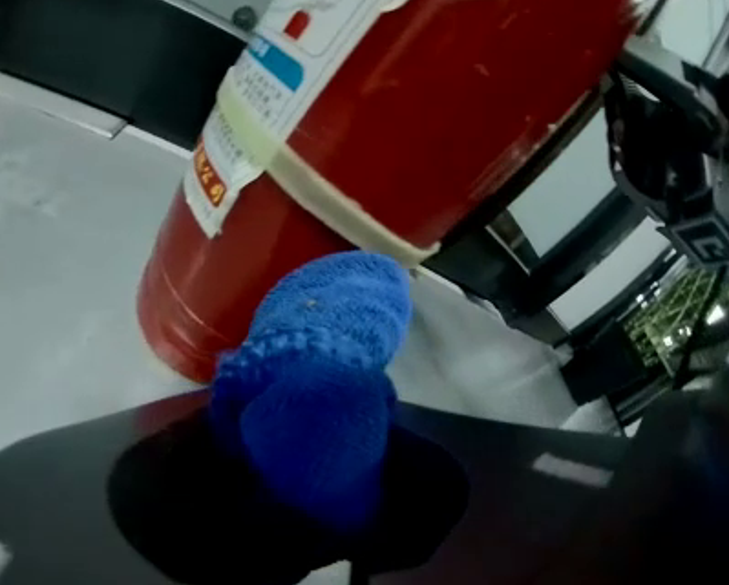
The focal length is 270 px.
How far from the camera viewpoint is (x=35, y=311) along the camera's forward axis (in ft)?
0.306

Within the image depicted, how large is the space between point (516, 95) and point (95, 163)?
1.130 ft

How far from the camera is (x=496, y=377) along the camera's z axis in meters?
0.670

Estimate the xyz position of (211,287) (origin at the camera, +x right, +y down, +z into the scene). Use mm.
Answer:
(-67, -1, 110)

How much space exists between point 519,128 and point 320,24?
2.76 inches

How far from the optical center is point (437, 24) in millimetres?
56

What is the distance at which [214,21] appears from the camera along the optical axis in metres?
0.188

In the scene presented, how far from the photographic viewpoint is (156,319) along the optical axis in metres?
0.132

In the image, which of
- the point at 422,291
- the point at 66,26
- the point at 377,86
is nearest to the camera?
the point at 377,86

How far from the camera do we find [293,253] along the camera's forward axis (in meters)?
0.097

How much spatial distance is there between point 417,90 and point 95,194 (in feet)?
0.911

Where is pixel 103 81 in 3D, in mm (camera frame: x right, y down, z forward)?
(-306, -262, 175)

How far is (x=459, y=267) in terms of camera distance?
31.86 inches

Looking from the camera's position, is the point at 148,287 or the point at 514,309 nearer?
the point at 148,287

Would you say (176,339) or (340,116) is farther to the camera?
(176,339)

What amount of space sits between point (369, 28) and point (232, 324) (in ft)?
0.419

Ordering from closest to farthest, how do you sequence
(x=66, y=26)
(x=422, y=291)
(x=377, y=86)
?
(x=377, y=86) → (x=66, y=26) → (x=422, y=291)

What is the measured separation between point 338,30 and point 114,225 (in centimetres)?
23.6

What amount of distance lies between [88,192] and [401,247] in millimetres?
273

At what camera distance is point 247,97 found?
0.243ft

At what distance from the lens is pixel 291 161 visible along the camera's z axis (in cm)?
7.9

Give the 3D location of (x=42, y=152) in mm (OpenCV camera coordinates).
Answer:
(-303, -130, 125)

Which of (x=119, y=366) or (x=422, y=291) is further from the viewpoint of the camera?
(x=422, y=291)
